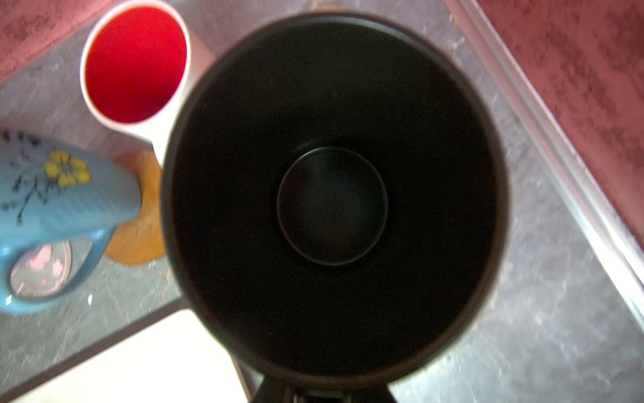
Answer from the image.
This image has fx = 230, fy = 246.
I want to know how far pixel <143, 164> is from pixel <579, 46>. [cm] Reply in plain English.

~42 cm

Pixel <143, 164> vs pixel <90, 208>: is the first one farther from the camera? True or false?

true

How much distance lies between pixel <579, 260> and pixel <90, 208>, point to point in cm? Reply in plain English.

About 39 cm.

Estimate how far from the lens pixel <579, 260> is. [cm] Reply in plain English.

Depth: 19 cm.

